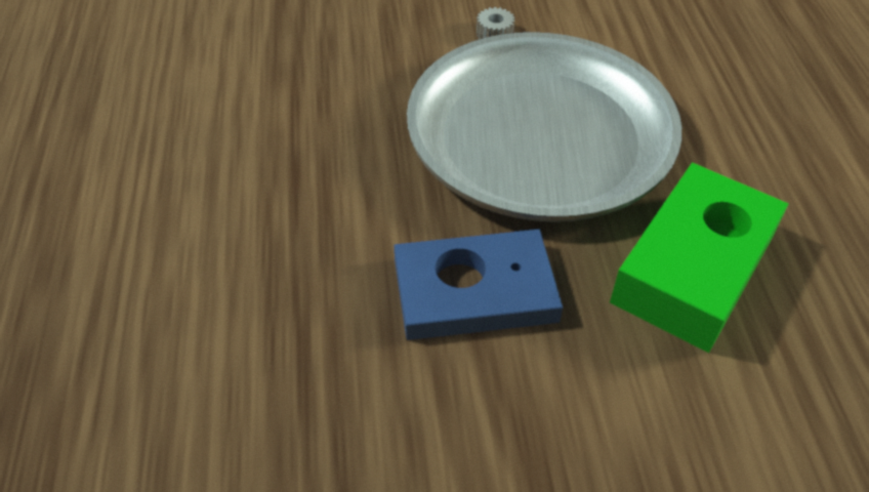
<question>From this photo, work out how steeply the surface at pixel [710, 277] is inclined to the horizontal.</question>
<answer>0 deg.</answer>
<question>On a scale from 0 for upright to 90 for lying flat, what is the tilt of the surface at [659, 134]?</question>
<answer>52 deg.</answer>
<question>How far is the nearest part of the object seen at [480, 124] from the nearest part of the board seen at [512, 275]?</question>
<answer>0.5 cm.</answer>
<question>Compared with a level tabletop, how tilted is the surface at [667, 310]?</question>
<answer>90 deg.</answer>
